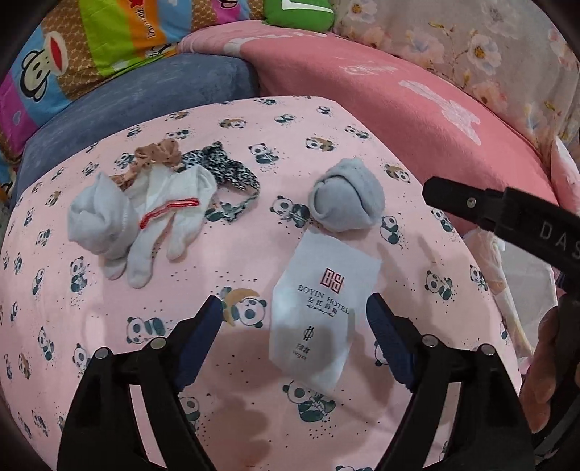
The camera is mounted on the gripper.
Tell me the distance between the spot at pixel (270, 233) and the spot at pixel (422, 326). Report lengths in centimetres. 14.6 centimetres
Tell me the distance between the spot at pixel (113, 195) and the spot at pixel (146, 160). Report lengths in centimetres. 3.9 centimetres
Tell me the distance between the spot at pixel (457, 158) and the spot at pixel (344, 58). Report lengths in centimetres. 34.7 centimetres
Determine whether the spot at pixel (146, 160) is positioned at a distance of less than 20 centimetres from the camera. yes
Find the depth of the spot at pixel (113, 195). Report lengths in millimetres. 121 millimetres
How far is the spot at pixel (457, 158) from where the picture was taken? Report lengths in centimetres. 30.3 centimetres
